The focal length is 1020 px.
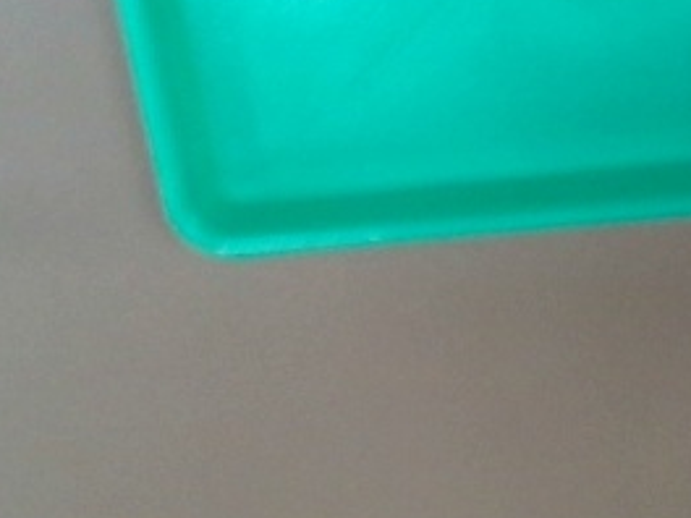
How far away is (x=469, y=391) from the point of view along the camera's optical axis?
1.798 feet

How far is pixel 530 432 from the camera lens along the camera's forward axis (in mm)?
555

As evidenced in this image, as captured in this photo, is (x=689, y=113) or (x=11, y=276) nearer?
(x=689, y=113)

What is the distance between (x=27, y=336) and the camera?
0.56m

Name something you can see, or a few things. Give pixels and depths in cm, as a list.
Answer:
- green tray [496,213]: 48.1 cm

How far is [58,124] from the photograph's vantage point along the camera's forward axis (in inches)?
20.01

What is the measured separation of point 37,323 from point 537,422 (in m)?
0.27

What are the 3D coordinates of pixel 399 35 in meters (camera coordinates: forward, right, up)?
(0.470, 0.026, 0.104)

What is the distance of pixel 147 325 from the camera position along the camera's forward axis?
1.807 feet

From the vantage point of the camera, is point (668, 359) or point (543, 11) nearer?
point (543, 11)

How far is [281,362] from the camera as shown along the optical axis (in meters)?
0.55

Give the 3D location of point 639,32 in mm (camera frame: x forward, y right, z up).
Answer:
(454, 137, 105)

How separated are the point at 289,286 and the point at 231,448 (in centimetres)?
10.7

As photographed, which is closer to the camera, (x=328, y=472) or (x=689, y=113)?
(x=689, y=113)

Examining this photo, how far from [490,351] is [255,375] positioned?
0.13m

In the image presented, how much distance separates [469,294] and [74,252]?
20.0 cm

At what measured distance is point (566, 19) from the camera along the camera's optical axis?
456 mm

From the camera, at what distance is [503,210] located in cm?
48.1
